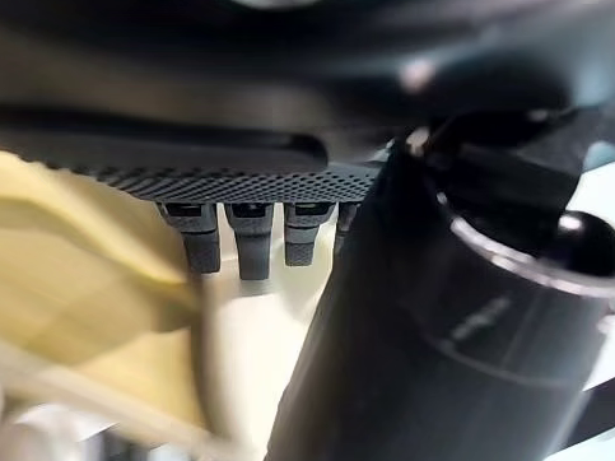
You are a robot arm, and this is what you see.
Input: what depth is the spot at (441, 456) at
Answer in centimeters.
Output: 6.2 centimeters
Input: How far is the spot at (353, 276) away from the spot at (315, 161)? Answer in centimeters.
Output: 2.1 centimeters
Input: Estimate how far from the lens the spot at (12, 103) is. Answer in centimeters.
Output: 5.5 centimeters
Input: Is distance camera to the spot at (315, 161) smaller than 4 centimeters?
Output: no
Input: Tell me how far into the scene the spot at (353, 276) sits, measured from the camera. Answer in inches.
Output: 2.5 inches
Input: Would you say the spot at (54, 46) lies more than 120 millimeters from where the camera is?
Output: no
